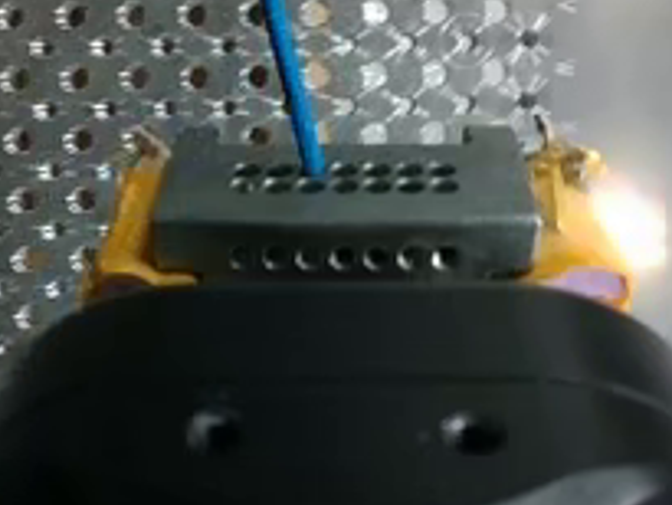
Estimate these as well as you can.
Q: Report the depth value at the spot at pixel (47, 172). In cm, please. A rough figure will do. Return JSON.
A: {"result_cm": 34}
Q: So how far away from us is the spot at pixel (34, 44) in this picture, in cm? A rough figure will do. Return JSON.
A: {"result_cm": 33}
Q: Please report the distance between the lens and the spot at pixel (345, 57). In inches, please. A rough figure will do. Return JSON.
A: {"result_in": 13}
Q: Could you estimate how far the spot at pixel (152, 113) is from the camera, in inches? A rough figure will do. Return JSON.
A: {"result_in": 13}
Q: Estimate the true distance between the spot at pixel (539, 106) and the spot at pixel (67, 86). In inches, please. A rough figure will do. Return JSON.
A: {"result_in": 6}
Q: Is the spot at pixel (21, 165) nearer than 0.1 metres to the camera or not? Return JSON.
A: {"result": false}
